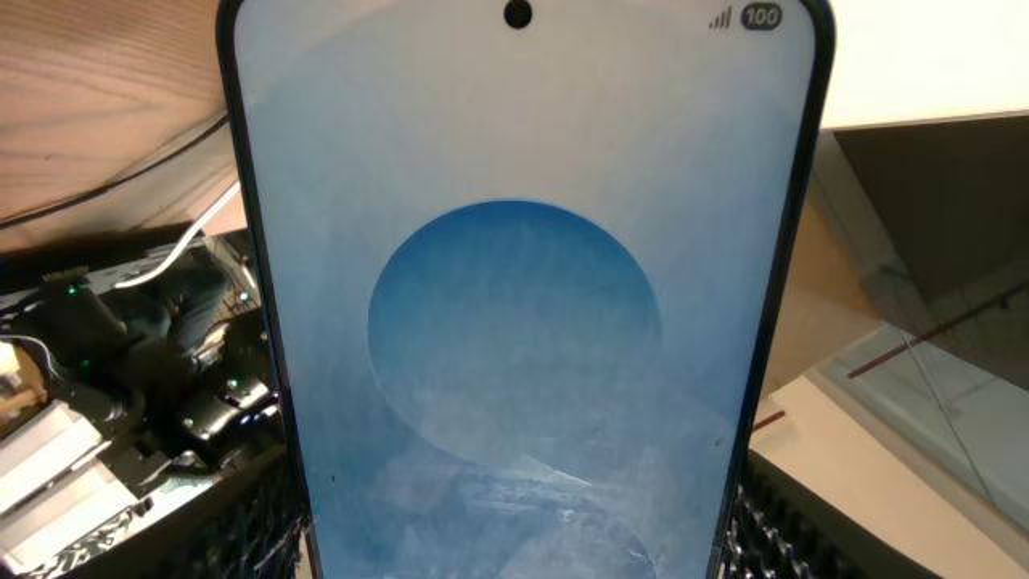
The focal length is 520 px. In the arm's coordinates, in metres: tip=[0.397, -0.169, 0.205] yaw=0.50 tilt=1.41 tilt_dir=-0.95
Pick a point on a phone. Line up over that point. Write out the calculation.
Phone: at (526, 160)
Going straight down, the gripper lands at: (512, 475)
Gap right in the image ≈ 0.034 m
Gap up in the image ≈ 0.010 m
Image right, in the arm's axes = (cos(yaw), sin(yaw)) = (cos(0.50), sin(0.50)) = (0.878, 0.479)
Image up, in the arm's axes = (-sin(yaw), cos(yaw)) = (-0.479, 0.878)
Move = gap right × image right + gap up × image up = 0.034 × (0.878, 0.479) + 0.010 × (-0.479, 0.878) = (0.025, 0.025) m
Target = tip + move = (0.397, -0.169) + (0.025, 0.025) = (0.422, -0.144) m
Length of the move = √(0.025² + 0.025²) = 0.035 m
Lined up before the move (within 0.02 m)? 0.035 ≥ 0.02, so no
